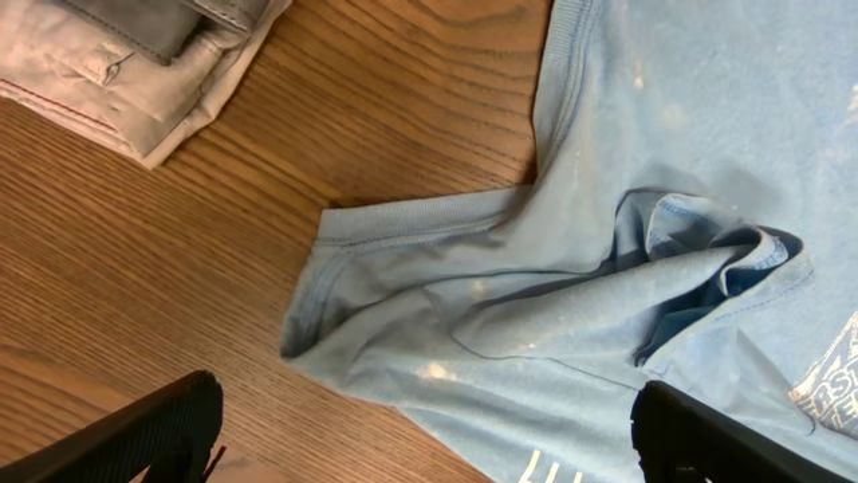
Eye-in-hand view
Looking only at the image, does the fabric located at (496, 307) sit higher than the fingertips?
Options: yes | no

yes

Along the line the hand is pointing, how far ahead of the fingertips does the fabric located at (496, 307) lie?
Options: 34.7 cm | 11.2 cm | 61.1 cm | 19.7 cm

11.2 cm

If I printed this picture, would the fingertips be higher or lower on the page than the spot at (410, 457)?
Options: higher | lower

higher

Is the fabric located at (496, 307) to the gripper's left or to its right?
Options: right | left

right

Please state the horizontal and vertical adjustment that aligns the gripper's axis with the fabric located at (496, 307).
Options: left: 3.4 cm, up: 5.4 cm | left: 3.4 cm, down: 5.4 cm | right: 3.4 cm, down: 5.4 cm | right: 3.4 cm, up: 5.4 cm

right: 3.4 cm, down: 5.4 cm

